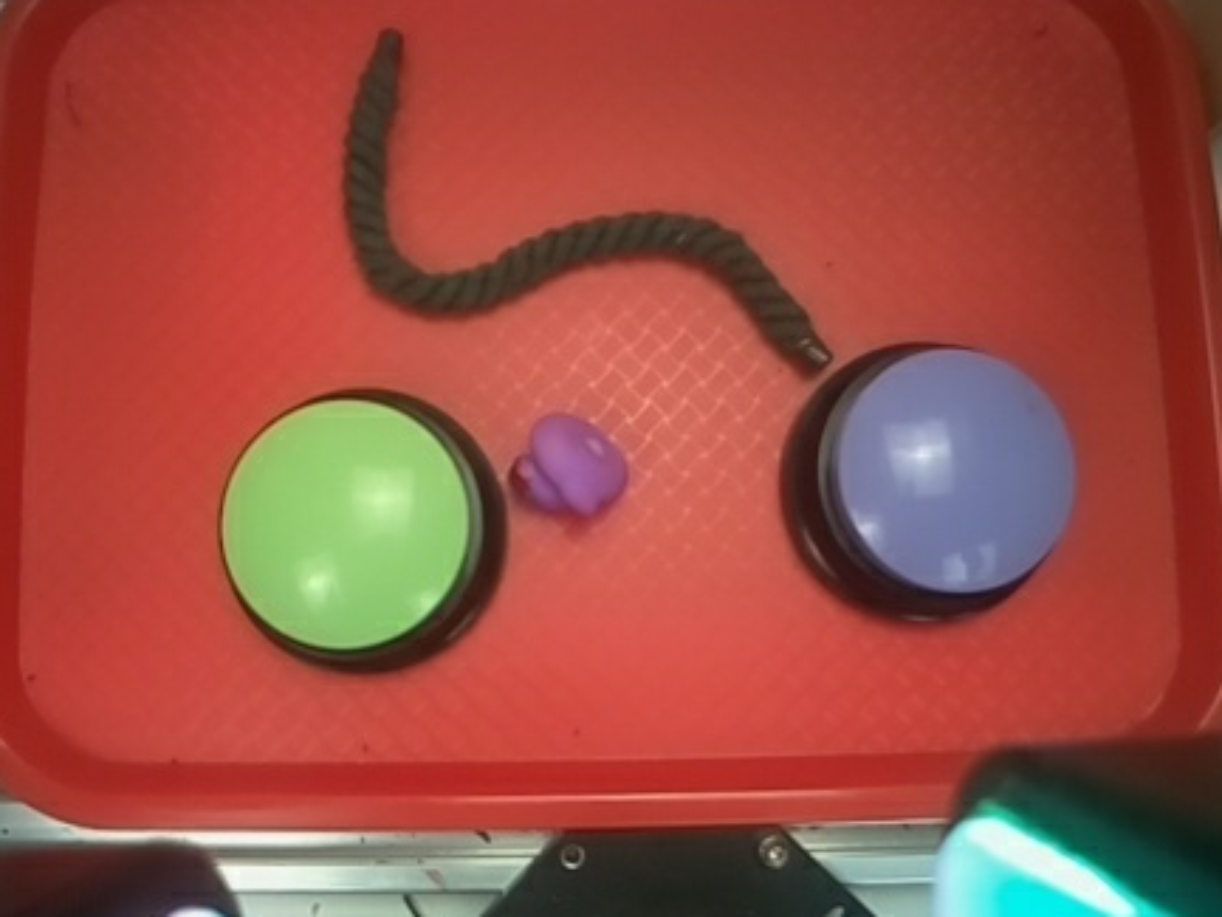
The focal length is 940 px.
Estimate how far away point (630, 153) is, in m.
0.31
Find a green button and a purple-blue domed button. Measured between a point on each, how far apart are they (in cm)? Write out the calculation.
Green button: pixel (342, 526), depth ≈ 26.5 cm
Purple-blue domed button: pixel (944, 472), depth ≈ 26.5 cm
Gap across the image ≈ 17.2 cm
Depth gap = 26.5 - 26.5 = 0.0 cm
Total distance = √(gap across the image² + depth gap²) = √(17.2² + 0.0²) = 17.2 cm
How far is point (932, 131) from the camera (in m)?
0.31
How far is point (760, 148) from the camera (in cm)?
31.1
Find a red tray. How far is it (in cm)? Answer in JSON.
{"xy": [1102, 215], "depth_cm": 31.3}
